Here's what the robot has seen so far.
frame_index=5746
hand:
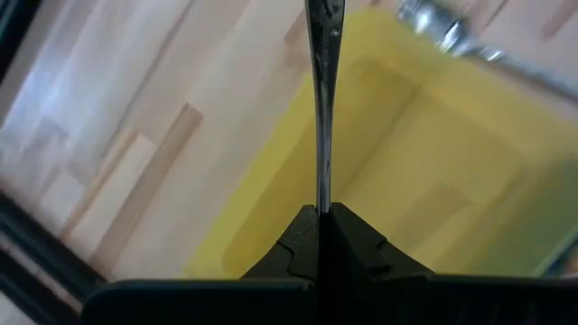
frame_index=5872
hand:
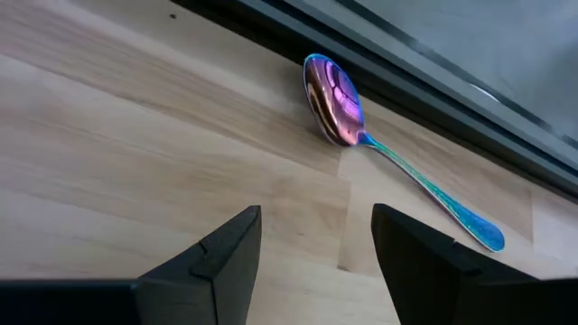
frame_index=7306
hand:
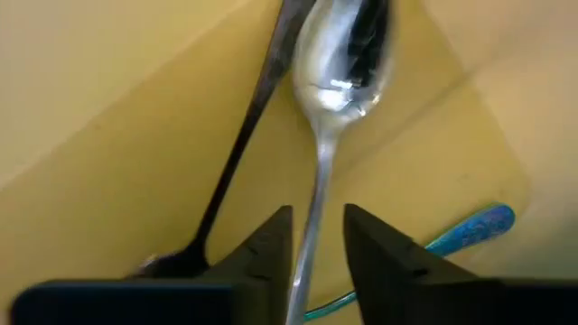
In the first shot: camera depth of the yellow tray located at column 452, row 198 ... 24 cm
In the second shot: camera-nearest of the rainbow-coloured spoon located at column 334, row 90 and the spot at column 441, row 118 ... The rainbow-coloured spoon located at column 334, row 90
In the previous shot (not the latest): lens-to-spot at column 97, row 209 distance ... 10 cm
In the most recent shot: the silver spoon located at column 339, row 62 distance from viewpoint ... 12 cm
